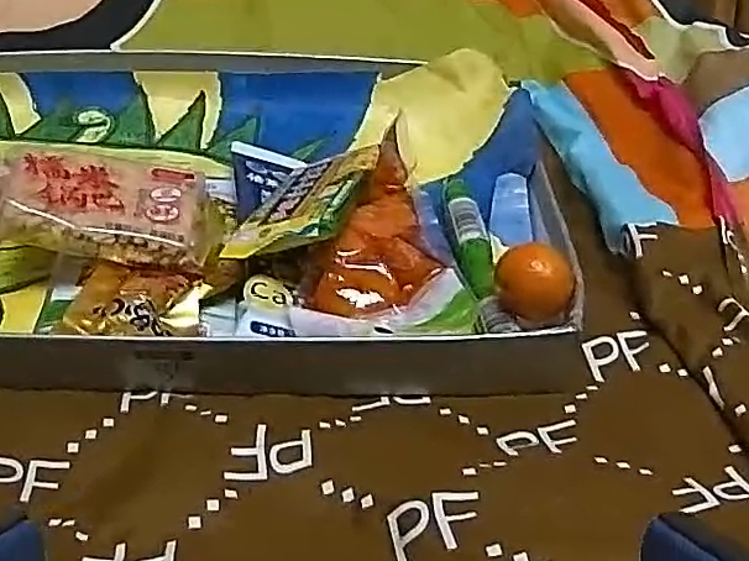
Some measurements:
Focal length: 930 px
**Question:** What's the minimum gripper opening that fits around the small orange fruit? Roughly is fine.
**Answer:** About 33 millimetres.

**Question:** Kindly provide the distance between the shallow grey metal tray seen at (520, 362) and the small orange fruit seen at (534, 278). Roughly is fine.
**Answer:** About 36 millimetres.

**Question:** Depth to the small orange fruit, please. Roughly is fine.
**Answer:** About 376 millimetres.

